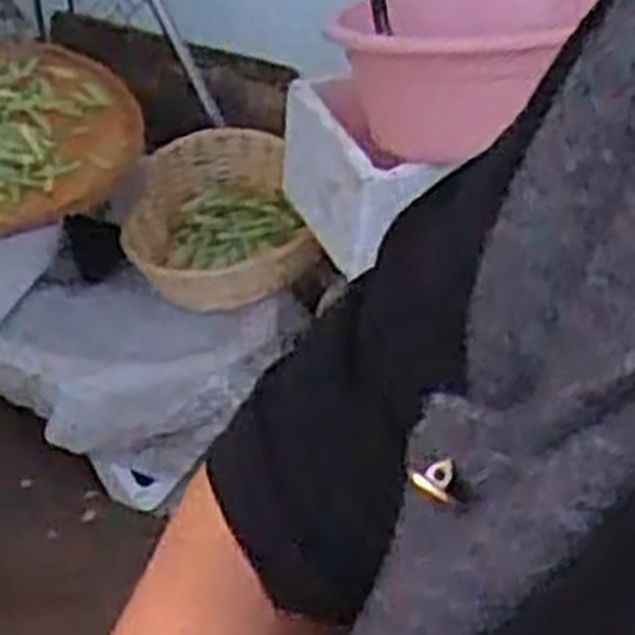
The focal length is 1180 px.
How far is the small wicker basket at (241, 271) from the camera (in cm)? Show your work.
Opposite edges: (121, 243), (317, 243)
True size ≈ 27.9 cm
Apparent size = 317 - 121 = 196 px
Distance from the camera = focal length × true size / apparent size = 1180 × 27.9 / 196 = 168.0 cm
